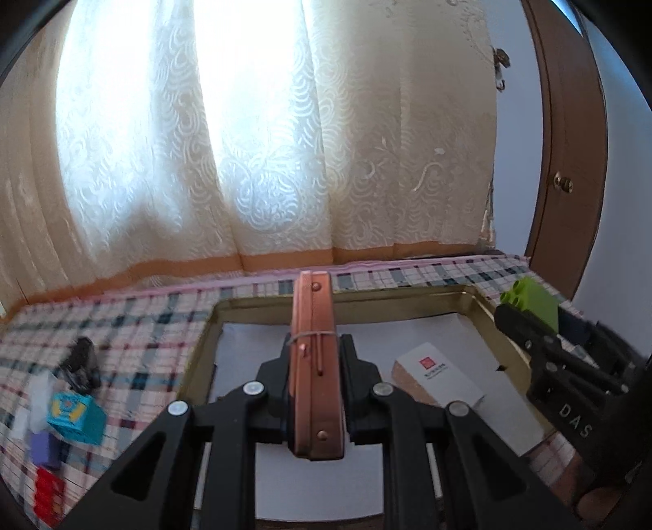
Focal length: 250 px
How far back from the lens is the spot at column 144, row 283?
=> About 0.356 metres from the camera.
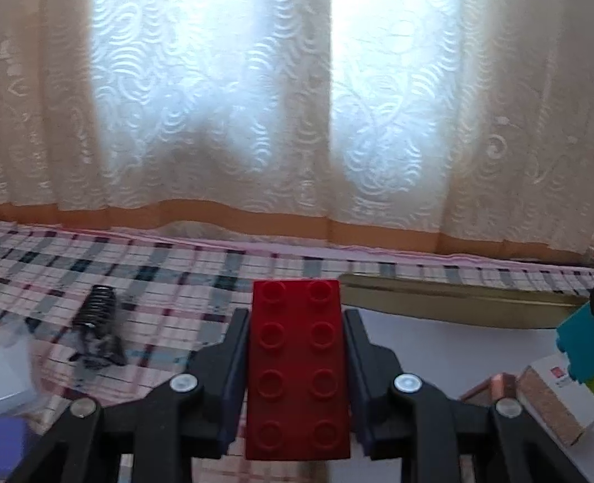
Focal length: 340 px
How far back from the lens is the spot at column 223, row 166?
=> About 0.381 metres from the camera.
